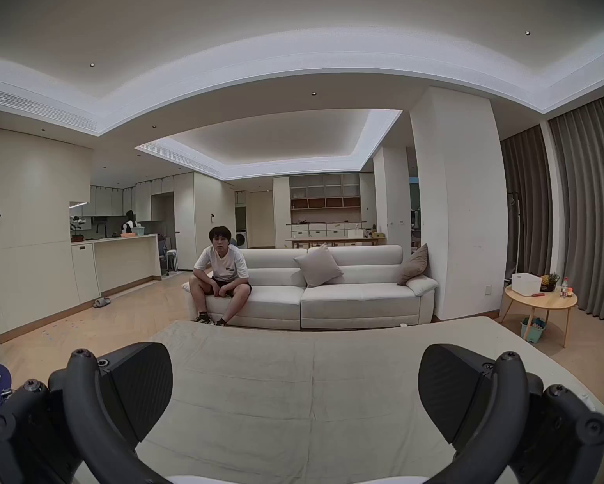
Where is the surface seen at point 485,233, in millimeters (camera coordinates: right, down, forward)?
(1767, -75, 1660)

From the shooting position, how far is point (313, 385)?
2.368ft

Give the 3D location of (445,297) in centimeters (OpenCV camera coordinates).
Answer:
(135.0, 52.3, 176.7)

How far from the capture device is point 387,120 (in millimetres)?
2764

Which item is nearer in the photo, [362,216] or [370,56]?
[370,56]

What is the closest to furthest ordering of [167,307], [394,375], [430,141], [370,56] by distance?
[394,375] → [370,56] → [430,141] → [167,307]

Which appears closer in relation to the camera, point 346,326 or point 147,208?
point 346,326

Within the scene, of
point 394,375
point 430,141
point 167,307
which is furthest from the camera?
point 167,307

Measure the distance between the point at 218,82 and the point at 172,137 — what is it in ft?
7.406

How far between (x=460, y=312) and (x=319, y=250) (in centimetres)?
170.5

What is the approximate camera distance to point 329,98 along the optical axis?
2.035 meters

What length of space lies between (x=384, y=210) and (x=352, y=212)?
191.7cm

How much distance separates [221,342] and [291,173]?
17.083 ft

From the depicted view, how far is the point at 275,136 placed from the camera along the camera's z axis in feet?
12.456

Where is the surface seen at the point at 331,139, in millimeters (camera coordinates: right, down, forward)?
(592, -2051, 4094)

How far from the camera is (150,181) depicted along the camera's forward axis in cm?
488.6

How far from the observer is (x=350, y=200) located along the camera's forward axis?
581.3cm

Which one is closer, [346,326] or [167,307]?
[346,326]

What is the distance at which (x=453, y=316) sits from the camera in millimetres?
1774

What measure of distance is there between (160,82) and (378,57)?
7.410 feet

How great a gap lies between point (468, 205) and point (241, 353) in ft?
7.043

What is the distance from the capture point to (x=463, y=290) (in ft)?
5.705

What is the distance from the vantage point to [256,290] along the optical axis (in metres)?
2.453
